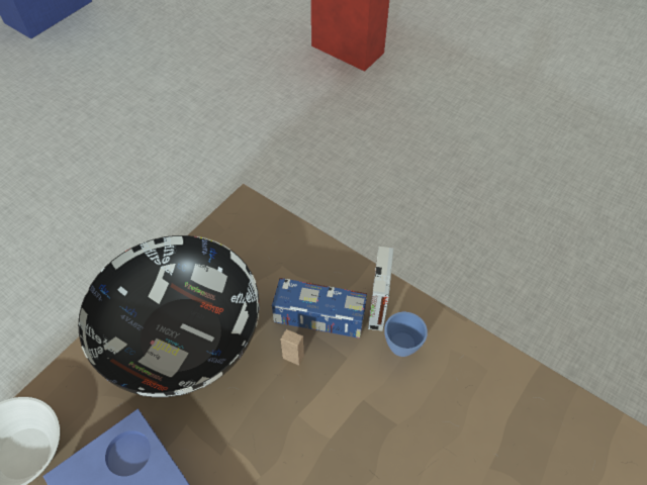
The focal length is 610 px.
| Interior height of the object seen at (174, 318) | 6.4 cm |
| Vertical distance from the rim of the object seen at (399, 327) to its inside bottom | 3.3 cm |
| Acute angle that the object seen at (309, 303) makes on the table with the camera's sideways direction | 12 deg |
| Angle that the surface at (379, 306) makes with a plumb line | 0 deg |
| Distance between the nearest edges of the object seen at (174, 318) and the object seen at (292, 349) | 2.9 cm |
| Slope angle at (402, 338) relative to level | 1 deg |
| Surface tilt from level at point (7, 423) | 60 deg |
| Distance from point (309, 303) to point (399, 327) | 11.1 cm |
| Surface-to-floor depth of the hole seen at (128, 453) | 1.0 cm |
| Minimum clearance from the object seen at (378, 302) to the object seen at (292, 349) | 8.3 cm |
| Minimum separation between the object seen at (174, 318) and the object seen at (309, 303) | 1.9 cm |
